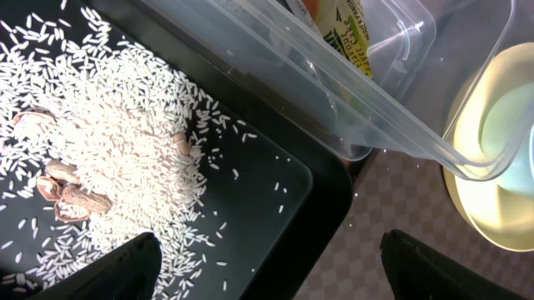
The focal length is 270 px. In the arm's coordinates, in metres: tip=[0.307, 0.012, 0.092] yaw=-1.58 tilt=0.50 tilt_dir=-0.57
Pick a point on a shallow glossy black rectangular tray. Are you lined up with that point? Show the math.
Shallow glossy black rectangular tray: at (275, 192)
Where the gripper would land: (227, 192)
Error right in the picture ≈ 0.036 m
Error up in the picture ≈ -0.001 m
Picture right, in the arm's axes = (cos(yaw), sin(yaw)) = (cos(-1.58), sin(-1.58)) = (-0.009, -1.000)
Picture up, in the arm's axes = (-sin(yaw), cos(yaw)) = (1.000, -0.009)
Move = error right * picture right + error up * picture up = 0.036 * (-0.009, -1.000) + (-0.001) * (1.000, -0.009) = (-0.001, -0.036) m
Target = tip + move = (0.307, 0.012) + (-0.001, -0.036) = (0.306, -0.024) m
Distance to move = sqrt((-0.001)^2 + (-0.036)^2) = 0.036 m
Lined up (within 0.02 m)? 0.036 >= 0.02, so no
